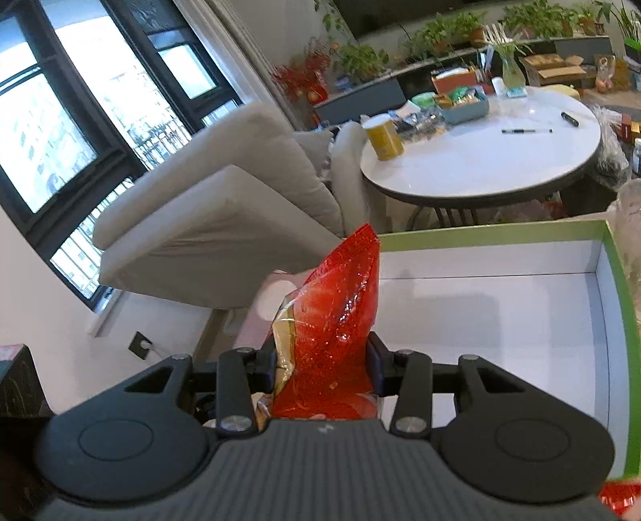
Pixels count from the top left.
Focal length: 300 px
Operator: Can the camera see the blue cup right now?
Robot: no
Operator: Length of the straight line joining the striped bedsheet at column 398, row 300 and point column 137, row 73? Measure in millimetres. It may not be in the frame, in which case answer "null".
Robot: null
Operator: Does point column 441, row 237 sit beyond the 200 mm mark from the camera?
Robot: yes
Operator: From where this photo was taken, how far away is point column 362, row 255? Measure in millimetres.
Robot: roughly 139 mm
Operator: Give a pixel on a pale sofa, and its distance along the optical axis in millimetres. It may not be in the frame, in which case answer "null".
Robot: column 224, row 200, 422 mm
